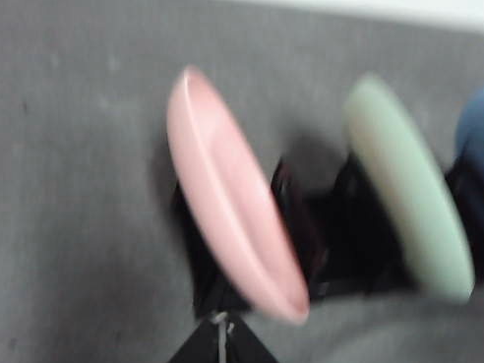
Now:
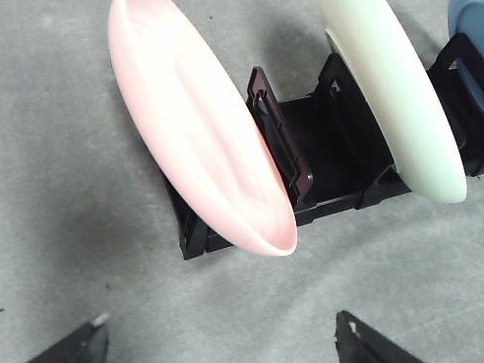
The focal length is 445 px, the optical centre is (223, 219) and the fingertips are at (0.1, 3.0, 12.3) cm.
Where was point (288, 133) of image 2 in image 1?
[307, 216]
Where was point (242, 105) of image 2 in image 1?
[269, 189]
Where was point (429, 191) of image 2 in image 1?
[437, 284]
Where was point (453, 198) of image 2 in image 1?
[460, 292]
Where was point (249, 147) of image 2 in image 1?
[272, 224]
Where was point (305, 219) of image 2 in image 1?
[317, 294]
